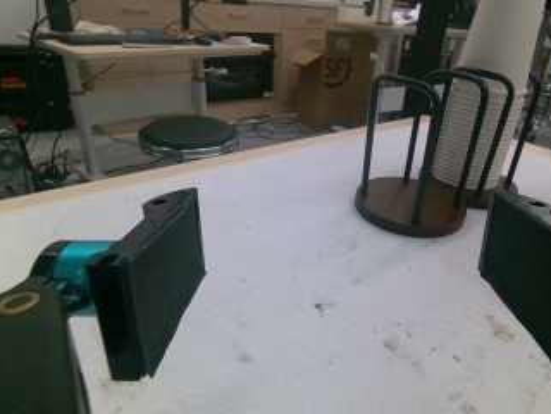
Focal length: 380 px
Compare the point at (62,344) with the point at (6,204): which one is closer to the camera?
Weighing the point at (62,344) against the point at (6,204) for camera distance, the nearer is the point at (62,344).
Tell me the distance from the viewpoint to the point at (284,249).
From the viewpoint of this photo, the point at (284,249) is 0.302 m away.
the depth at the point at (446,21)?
From the lens, the point at (446,21) is about 1.326 m away.
